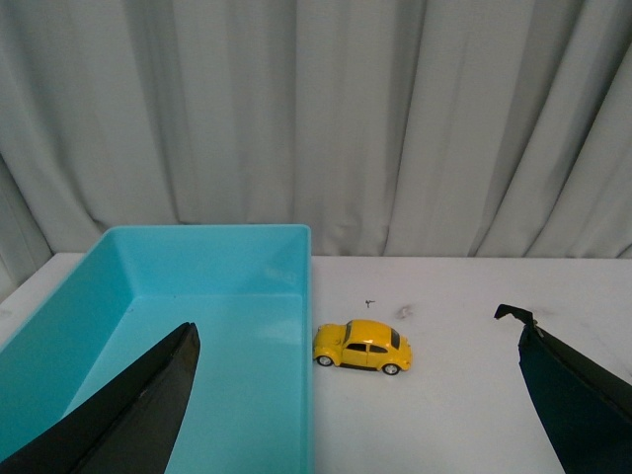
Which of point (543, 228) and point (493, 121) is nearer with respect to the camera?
point (493, 121)

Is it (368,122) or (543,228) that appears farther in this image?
(543,228)

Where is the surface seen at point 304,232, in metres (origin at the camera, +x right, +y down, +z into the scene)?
(-0.013, -0.012, 0.475)

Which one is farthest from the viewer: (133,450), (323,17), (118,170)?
(118,170)

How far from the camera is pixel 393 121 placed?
0.482 m

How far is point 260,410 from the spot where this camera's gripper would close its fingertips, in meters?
0.311

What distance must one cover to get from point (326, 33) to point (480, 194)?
28.8 centimetres

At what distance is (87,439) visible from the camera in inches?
2.46

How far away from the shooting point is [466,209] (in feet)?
1.801

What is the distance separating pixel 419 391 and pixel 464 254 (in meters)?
0.276

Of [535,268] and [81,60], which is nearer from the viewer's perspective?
[81,60]

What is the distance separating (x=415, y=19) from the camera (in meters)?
0.422

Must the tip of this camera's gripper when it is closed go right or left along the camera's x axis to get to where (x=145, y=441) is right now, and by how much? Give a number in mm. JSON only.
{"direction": "left", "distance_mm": 42}

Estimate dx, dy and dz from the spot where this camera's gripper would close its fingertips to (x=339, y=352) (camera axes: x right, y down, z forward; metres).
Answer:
(0.016, 0.093, 0.311)

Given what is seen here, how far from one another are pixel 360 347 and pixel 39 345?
0.297 m

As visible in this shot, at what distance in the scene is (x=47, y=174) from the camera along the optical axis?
1.678ft

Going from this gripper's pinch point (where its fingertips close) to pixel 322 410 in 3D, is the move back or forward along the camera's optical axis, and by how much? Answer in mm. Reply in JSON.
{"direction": "forward", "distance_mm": 276}

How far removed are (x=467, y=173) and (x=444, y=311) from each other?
18.1cm

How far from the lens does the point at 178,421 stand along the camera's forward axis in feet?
0.292

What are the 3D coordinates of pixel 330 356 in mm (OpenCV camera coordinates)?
(15, 120, 414)

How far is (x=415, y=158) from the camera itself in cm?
49.8

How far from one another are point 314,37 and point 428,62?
0.127 metres

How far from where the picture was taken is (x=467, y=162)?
501mm

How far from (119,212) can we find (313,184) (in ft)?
0.904

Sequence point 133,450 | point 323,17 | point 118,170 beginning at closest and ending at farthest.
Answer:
point 133,450 → point 323,17 → point 118,170

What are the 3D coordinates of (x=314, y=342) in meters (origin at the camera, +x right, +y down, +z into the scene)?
(-0.001, 0.108, 0.430)

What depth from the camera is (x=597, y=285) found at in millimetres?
554
